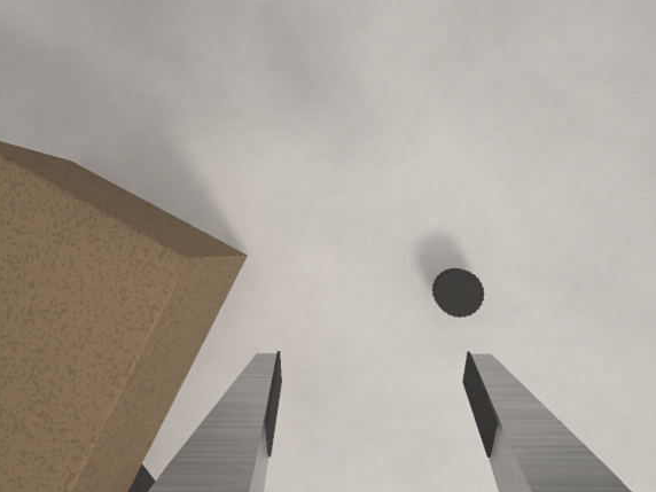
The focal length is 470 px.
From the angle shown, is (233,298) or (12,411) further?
(233,298)

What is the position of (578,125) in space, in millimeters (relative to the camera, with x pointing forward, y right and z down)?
(206, 112, -54)

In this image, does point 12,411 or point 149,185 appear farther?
point 149,185

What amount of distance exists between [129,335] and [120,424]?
0.041m

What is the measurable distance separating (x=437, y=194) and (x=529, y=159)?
0.142 ft

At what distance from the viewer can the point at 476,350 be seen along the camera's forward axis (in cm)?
21.1

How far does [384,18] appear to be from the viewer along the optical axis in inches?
8.57

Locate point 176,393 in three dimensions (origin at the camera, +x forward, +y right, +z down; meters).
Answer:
(0.226, -0.072, 0.070)

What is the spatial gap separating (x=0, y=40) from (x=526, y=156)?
0.885 feet

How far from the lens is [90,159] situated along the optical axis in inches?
9.33

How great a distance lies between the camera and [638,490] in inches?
7.93

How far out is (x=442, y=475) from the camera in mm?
213

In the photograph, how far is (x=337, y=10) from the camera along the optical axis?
221mm

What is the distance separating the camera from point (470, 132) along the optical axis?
0.695 feet

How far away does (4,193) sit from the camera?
0.554 feet

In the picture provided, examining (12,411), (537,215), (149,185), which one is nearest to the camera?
(12,411)

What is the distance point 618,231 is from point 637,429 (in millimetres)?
86
